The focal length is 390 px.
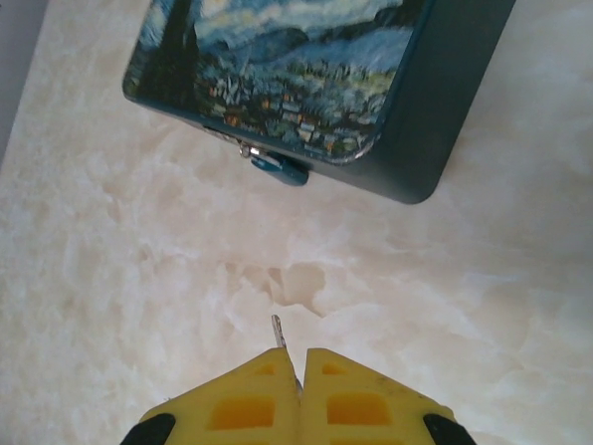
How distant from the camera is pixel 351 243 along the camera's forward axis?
0.21m

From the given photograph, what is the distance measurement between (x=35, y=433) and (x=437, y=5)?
1.468 feet

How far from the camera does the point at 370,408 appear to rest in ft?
0.23

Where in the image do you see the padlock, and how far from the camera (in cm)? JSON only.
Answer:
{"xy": [280, 168], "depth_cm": 21.3}

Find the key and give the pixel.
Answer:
(277,331)

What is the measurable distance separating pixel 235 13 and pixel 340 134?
0.297 feet

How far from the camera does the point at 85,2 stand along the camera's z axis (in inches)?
18.45

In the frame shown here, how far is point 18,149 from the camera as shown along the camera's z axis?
0.50 metres

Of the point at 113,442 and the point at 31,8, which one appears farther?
the point at 31,8

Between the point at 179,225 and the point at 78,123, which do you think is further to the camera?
the point at 78,123

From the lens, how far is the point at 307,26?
15.2 centimetres

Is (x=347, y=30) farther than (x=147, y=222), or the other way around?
(x=147, y=222)

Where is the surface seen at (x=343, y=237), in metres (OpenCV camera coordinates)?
(0.025, 0.008, 0.211)

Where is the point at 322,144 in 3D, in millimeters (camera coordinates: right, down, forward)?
(9, -27, 139)

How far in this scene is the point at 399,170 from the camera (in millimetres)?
152

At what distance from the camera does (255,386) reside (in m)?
0.07

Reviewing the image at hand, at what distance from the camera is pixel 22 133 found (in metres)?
0.51

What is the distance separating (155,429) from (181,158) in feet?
0.88

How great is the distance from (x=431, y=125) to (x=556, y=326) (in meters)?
0.09
